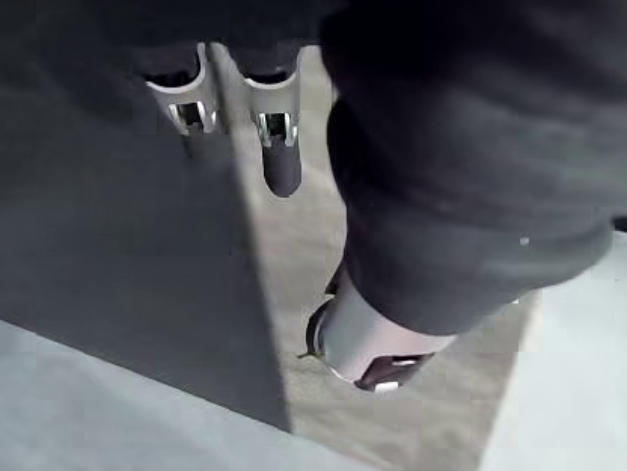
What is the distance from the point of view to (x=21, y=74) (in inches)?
6.42

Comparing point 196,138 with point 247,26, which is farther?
point 196,138

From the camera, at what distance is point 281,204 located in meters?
0.167

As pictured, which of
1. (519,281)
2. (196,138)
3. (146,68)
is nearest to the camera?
(519,281)

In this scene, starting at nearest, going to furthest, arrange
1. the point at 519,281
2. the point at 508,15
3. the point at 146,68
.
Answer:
the point at 508,15 → the point at 519,281 → the point at 146,68

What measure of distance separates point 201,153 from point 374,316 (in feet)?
0.309

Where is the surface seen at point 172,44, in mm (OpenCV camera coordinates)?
(-29, -40, 99)

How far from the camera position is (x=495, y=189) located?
0.203ft

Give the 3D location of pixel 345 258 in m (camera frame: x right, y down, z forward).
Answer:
(0.007, 0.005, 0.099)

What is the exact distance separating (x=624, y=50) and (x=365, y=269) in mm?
54

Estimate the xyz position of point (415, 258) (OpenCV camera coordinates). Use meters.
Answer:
(0.017, 0.004, 0.077)

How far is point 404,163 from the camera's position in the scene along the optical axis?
6.6cm

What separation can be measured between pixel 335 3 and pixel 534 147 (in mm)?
33

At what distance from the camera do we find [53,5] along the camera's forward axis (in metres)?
0.137

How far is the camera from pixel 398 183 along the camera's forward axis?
0.228 feet

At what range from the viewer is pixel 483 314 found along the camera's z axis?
0.087 metres

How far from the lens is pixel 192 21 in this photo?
9.1cm

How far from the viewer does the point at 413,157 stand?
0.210 ft

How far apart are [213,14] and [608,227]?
0.269 ft

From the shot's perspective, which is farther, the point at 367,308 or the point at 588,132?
the point at 367,308

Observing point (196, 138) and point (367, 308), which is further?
point (196, 138)

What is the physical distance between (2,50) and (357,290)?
0.483 feet
